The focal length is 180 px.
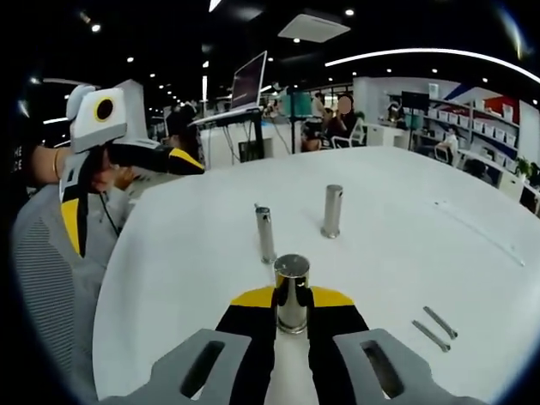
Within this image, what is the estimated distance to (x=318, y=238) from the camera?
216 mm

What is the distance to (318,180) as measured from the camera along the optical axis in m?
0.387

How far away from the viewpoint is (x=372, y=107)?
441.5cm

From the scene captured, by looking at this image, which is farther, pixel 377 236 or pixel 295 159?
pixel 295 159

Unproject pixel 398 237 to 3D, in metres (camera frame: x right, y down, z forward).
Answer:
(0.170, 0.046, 0.195)

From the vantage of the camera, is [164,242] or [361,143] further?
[361,143]

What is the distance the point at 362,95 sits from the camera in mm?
4478

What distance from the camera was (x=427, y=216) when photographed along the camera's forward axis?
0.224m

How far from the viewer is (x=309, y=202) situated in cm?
30.3

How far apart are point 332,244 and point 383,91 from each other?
6013 millimetres

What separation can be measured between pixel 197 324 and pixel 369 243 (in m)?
0.207

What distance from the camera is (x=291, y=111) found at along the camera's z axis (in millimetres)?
1667

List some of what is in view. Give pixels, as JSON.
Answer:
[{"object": "loose cotter pins", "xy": [440, 323]}]

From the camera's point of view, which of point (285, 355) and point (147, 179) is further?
point (147, 179)

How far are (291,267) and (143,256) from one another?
0.219m

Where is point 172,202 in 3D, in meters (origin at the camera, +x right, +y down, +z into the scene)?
(-0.208, -0.002, 0.350)

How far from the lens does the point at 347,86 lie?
4542 millimetres

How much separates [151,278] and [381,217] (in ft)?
1.067
